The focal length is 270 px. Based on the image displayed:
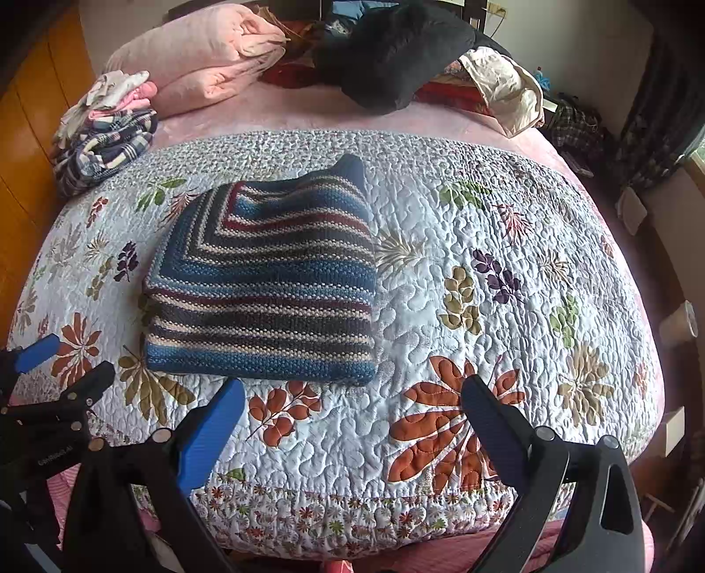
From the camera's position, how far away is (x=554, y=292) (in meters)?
0.319

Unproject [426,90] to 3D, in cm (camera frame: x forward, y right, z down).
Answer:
(54.1, 19.3, -55.5)

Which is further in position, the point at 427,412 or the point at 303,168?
the point at 303,168

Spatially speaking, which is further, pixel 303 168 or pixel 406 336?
pixel 303 168

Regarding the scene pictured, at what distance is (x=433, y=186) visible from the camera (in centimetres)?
39.4

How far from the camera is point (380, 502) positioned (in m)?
0.207

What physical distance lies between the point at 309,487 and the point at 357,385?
11.7 cm

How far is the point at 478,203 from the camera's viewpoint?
1.273 ft

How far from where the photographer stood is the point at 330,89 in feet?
1.903

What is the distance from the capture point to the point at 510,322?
0.298 meters

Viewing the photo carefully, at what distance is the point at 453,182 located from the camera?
0.405 m

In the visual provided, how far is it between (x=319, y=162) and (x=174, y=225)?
25.8 cm

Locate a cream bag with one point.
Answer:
(507,87)

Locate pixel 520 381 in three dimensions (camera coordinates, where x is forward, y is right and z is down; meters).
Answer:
(0.263, 0.194, 0.094)

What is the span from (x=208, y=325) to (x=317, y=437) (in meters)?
0.157

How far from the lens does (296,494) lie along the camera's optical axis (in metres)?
0.212

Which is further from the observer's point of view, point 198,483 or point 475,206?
point 475,206

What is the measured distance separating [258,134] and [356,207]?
0.364 metres
